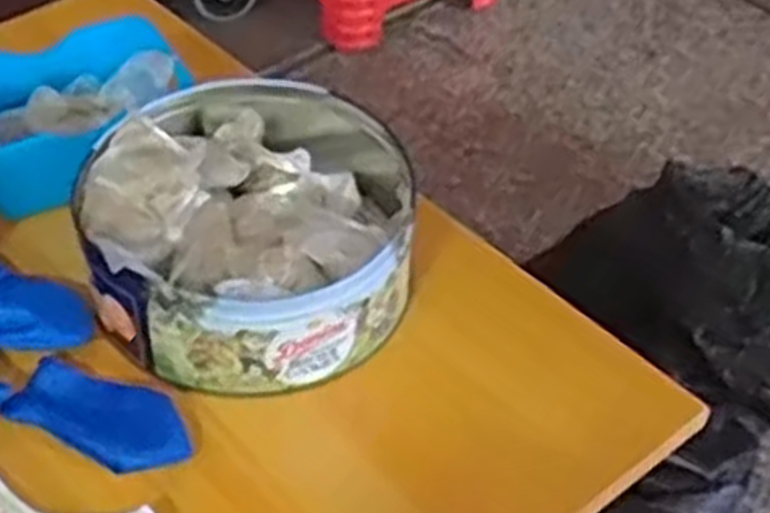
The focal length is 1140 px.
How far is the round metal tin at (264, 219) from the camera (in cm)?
67.4
